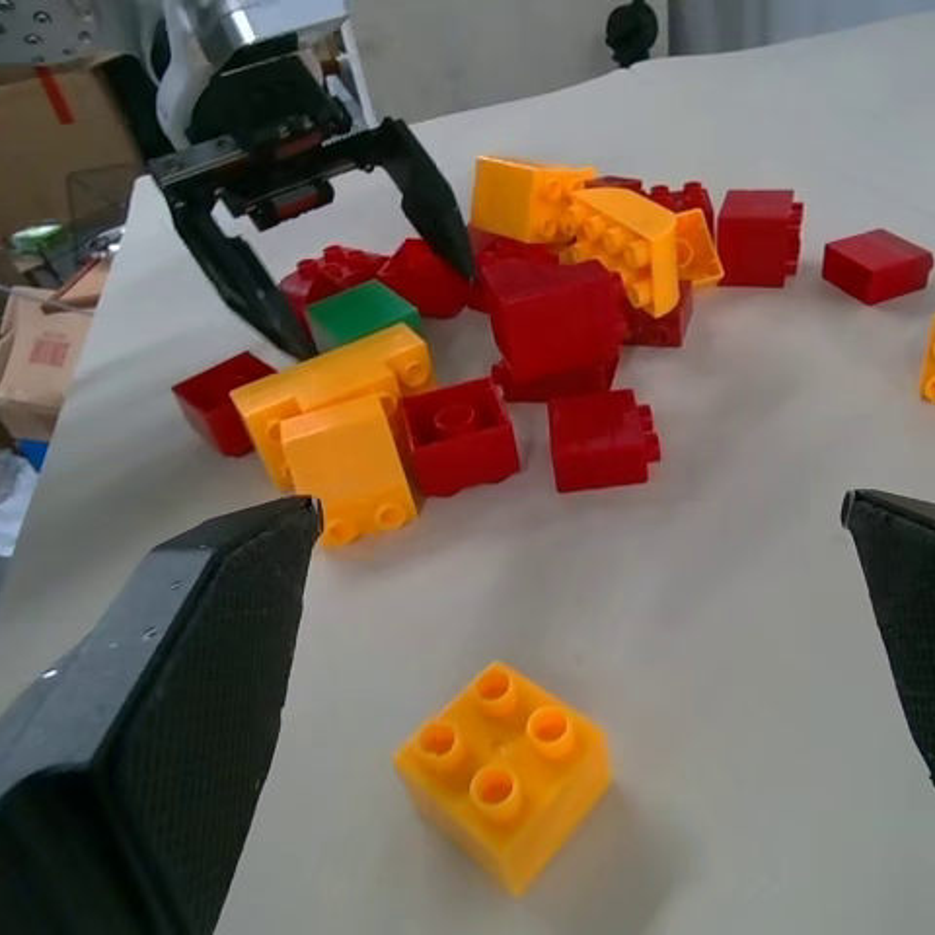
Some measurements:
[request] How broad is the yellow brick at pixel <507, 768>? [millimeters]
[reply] 34
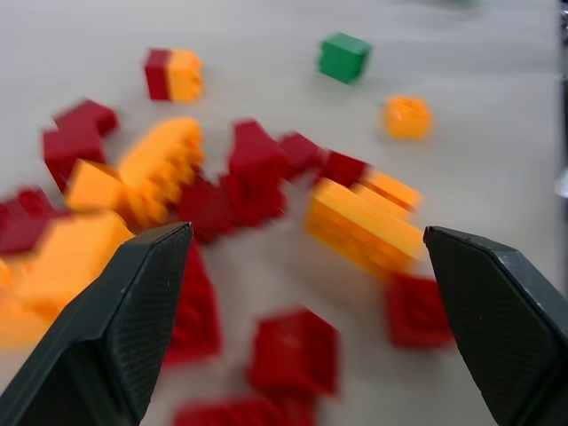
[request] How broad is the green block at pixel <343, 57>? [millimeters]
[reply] 44
